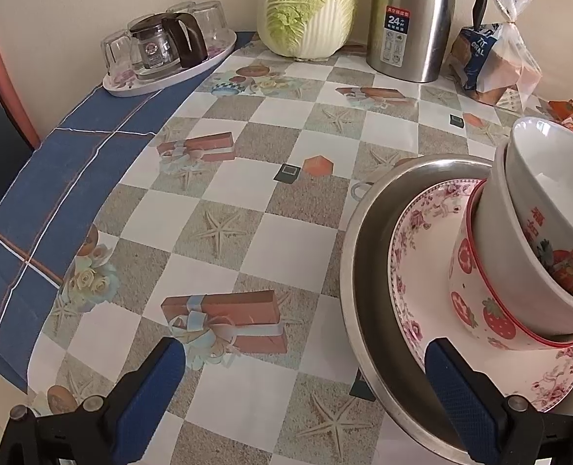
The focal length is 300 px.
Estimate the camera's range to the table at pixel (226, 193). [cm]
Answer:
Somewhere near 28.5cm.
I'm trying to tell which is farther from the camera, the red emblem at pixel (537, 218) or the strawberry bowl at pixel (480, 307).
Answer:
It would be the strawberry bowl.
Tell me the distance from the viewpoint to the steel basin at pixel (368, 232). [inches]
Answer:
Roughly 7.1in.
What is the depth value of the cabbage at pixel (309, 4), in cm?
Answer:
I'd say 32.7cm.
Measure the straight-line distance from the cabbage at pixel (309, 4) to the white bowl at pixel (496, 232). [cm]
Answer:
roughly 39.0cm
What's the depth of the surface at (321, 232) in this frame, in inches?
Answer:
I'd say 10.0in.
